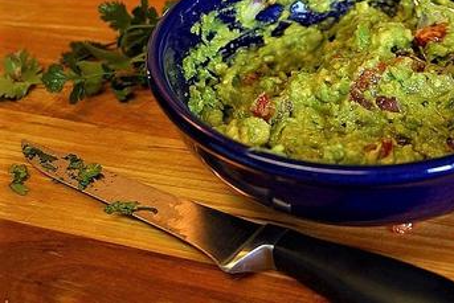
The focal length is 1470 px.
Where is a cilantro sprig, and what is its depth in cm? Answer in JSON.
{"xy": [110, 56], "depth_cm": 71.2}
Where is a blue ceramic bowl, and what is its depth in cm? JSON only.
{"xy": [379, 180], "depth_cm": 53.8}
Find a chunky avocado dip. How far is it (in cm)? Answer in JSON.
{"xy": [360, 74], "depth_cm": 63.0}
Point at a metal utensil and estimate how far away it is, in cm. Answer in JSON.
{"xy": [261, 241], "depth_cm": 57.8}
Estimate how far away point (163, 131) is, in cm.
67.7
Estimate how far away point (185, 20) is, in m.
0.656
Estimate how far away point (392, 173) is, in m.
0.538
